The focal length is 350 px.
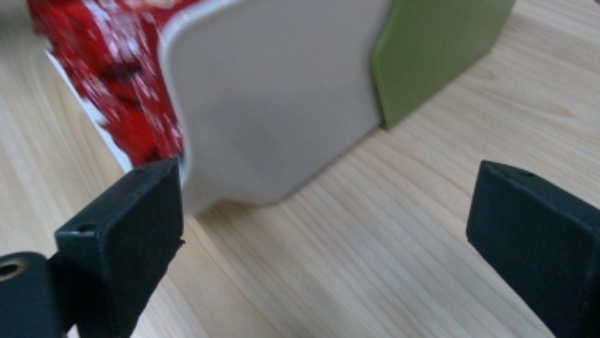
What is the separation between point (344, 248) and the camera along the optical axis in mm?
166

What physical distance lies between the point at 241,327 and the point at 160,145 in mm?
83

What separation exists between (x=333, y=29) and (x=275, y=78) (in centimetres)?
2.7

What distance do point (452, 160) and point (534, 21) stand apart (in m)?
0.172

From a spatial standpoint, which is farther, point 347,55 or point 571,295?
point 347,55

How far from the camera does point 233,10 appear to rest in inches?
3.44

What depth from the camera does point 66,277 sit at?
6.0 centimetres

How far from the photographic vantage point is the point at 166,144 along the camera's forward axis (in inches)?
4.43

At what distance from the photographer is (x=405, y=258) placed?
163 millimetres

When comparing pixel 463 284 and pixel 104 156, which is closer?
pixel 463 284

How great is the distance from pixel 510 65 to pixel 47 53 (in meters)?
0.345

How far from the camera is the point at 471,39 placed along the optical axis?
8.30 inches

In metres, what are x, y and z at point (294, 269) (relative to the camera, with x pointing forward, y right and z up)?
(0.161, -0.003, -0.046)

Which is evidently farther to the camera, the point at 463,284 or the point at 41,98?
the point at 41,98

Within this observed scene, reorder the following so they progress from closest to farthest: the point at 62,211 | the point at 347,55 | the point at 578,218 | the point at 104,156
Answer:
the point at 578,218
the point at 347,55
the point at 62,211
the point at 104,156

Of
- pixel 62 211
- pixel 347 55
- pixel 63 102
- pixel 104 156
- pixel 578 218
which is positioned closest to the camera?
pixel 578 218

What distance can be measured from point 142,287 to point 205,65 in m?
0.057

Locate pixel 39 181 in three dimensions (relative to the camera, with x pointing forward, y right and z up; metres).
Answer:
(0.191, -0.146, -0.007)

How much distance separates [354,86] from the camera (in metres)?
0.155

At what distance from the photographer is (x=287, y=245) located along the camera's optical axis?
167 mm

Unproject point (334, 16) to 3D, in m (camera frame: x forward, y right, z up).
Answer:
(0.116, 0.012, 0.051)

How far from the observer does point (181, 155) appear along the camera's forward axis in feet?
0.369

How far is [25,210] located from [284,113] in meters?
0.153
